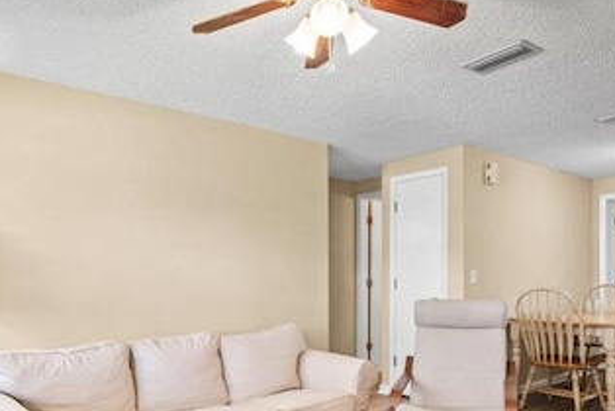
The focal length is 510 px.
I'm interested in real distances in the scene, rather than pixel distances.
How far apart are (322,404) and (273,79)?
1.88m

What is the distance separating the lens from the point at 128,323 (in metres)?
3.06

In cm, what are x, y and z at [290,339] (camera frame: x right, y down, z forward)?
(-12, 93, 341)

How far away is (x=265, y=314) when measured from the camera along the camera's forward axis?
374 cm

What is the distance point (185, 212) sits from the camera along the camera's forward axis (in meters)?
3.40

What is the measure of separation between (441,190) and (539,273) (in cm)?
158

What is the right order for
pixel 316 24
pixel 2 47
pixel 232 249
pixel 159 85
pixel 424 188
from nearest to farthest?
pixel 316 24 < pixel 2 47 < pixel 159 85 < pixel 232 249 < pixel 424 188

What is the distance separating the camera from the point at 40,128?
2.88 meters

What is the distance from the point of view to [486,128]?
408cm

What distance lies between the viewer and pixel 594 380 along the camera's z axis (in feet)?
14.8

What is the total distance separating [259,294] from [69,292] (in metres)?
1.35

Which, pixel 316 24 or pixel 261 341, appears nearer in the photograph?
pixel 316 24

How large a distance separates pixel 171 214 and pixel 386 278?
8.11 feet

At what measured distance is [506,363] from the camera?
3235 millimetres

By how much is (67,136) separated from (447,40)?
2104 mm

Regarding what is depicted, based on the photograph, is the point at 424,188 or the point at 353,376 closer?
the point at 353,376

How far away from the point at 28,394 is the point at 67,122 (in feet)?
5.05

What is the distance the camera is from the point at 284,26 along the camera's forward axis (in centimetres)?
243

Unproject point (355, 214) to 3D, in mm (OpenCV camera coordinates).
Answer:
(526, 140, 5886)

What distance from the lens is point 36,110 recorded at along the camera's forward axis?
2.88 m

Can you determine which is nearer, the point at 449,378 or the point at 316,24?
the point at 316,24

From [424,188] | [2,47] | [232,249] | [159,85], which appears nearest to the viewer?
[2,47]

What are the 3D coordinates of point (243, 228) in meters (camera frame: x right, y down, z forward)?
(-0.47, 0.18, 3.71)
